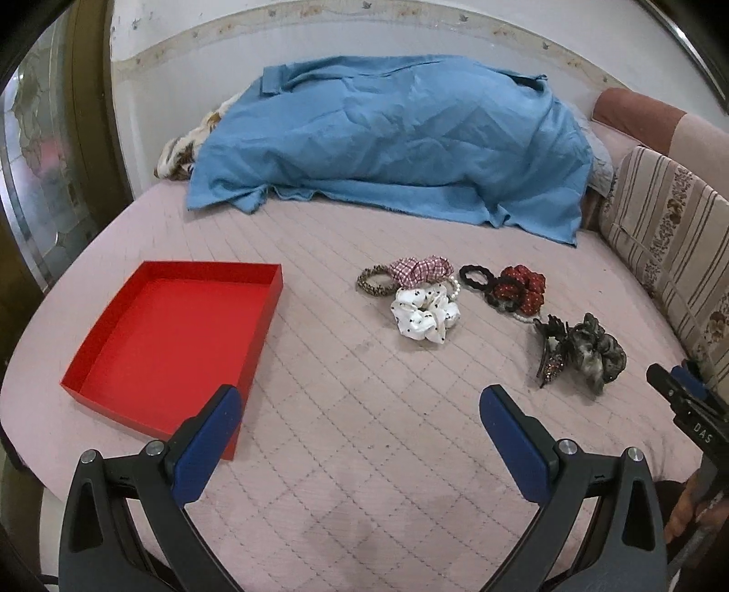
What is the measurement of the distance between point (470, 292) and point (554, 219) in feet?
1.317

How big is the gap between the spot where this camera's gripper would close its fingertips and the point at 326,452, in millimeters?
125

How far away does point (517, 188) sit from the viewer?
0.548 metres

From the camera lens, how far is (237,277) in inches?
13.78

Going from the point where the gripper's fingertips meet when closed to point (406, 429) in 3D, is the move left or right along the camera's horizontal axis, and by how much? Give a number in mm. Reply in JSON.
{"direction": "right", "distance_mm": 40}

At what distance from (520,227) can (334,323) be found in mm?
496

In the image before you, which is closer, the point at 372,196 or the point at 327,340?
the point at 327,340

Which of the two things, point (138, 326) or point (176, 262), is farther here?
point (176, 262)

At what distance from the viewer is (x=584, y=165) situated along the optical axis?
0.477m

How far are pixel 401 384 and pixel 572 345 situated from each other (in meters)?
0.211

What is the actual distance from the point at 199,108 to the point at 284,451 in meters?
1.101

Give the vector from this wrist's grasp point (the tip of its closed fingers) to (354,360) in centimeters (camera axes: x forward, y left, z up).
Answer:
(15.8, 0.8, -2.3)

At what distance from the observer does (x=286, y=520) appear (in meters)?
0.164

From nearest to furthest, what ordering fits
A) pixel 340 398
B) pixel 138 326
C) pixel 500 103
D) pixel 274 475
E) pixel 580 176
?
pixel 274 475 < pixel 340 398 < pixel 138 326 < pixel 500 103 < pixel 580 176

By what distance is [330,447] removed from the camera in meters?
0.216

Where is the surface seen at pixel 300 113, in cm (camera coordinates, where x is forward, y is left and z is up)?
(54.9, 15.1, 46.2)

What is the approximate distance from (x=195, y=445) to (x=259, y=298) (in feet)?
0.943

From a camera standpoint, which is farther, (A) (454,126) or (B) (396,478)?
(A) (454,126)

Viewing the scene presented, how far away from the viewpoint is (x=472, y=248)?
0.463m

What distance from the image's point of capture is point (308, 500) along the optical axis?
0.180 meters

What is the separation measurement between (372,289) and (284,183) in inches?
14.80

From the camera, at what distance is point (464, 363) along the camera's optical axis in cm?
29.3

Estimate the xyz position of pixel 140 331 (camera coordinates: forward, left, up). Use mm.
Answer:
(275, 285, -34)

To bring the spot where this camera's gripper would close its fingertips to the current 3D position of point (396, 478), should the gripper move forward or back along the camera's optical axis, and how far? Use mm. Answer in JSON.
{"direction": "forward", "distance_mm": 67}

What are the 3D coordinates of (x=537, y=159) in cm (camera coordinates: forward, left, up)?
(49.4, -40.7, 34.0)

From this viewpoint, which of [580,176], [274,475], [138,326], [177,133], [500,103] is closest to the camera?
[274,475]

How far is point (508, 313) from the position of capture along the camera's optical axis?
357 mm
